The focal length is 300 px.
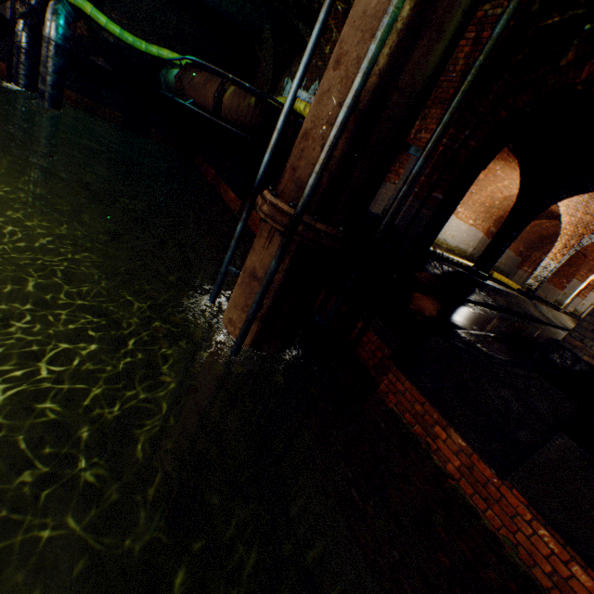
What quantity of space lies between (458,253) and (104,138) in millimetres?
19501

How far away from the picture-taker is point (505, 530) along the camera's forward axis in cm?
283

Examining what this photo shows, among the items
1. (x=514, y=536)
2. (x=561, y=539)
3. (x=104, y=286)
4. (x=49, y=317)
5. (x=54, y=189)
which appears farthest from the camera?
(x=54, y=189)

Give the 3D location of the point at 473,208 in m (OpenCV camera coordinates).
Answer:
(9.52, -4.77, 15.98)

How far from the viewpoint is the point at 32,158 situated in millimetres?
10930

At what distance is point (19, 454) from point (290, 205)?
21.0 ft

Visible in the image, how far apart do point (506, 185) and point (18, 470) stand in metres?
19.5

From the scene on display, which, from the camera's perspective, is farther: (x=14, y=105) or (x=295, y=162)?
(x=14, y=105)

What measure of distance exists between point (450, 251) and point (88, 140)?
63.2 ft

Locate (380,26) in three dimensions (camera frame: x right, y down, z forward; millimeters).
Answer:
(609, -1984, 2178)

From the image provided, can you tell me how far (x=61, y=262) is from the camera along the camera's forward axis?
10188 mm

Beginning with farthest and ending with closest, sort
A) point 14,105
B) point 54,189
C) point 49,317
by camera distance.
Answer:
point 54,189, point 14,105, point 49,317

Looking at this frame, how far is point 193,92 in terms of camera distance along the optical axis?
8.09 metres

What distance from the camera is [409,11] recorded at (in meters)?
2.33

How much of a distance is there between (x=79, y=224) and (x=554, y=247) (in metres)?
20.3

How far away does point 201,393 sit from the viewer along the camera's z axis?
4.13m

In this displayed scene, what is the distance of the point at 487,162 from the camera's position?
623 centimetres

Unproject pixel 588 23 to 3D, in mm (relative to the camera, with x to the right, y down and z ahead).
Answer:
(4476, -4192, 4555)

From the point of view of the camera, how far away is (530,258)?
70.5ft

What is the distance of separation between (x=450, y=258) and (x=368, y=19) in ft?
33.3

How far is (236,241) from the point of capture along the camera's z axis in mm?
3773

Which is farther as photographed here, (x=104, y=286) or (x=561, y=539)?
(x=104, y=286)

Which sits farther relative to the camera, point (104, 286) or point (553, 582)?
point (104, 286)
